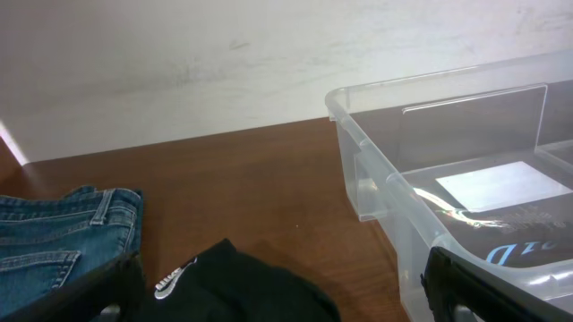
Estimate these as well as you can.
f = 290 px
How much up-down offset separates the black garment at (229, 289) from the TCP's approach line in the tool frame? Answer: Offset is 126 mm down.
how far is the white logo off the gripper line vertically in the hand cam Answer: Offset is 121 mm down.
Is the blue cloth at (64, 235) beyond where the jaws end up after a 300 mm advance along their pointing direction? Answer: no
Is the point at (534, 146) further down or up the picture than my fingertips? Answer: In the picture, the point at (534, 146) appears further up.
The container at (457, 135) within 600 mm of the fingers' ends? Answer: yes
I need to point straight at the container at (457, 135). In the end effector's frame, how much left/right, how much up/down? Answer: The gripper should go 224 mm right and 64 mm down.
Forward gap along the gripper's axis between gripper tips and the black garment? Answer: Roughly 96 mm.
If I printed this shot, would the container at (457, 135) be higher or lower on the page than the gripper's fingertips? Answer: The container at (457, 135) is higher in the shot.
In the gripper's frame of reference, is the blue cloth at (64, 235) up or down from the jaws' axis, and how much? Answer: Shift 150 mm down.
